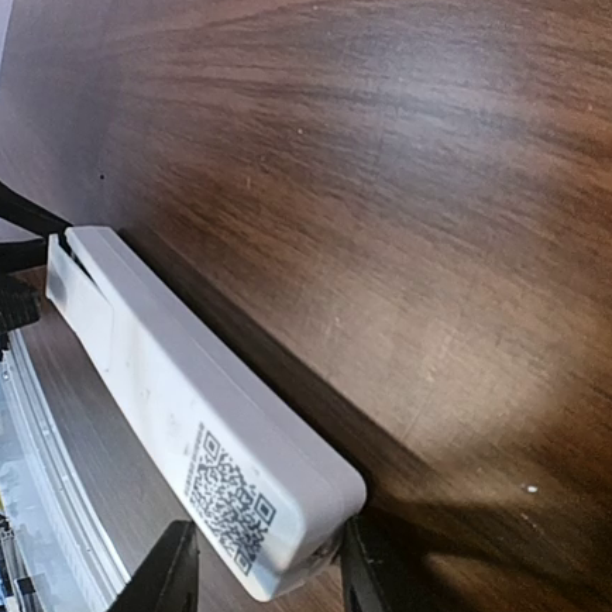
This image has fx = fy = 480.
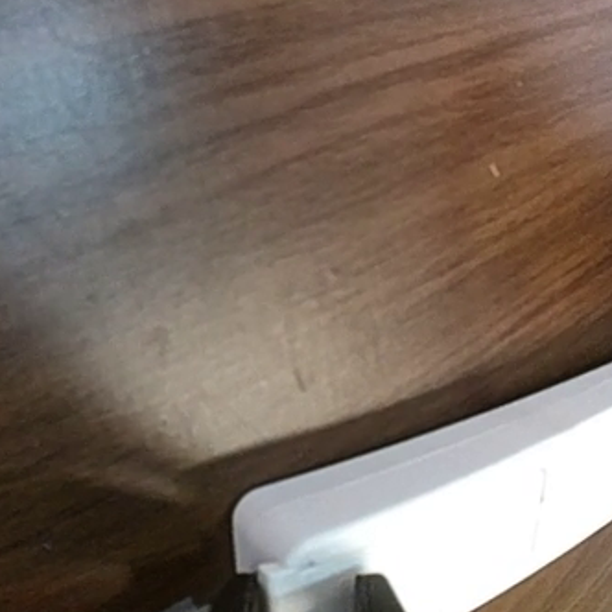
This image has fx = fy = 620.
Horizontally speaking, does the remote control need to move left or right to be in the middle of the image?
Left
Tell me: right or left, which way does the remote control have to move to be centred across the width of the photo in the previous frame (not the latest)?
Right
